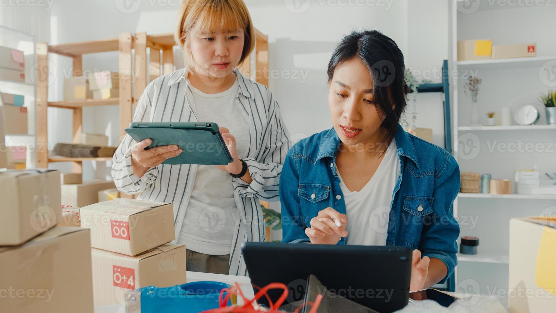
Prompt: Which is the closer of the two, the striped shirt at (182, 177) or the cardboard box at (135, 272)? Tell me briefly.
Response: Going with the cardboard box.

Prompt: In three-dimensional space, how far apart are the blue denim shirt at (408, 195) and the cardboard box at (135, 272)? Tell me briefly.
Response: 0.64 meters

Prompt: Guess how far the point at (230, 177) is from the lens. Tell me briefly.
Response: Estimated at 1.37 meters.

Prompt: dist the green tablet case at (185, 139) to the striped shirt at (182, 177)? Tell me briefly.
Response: Around 0.23 meters, point to point.

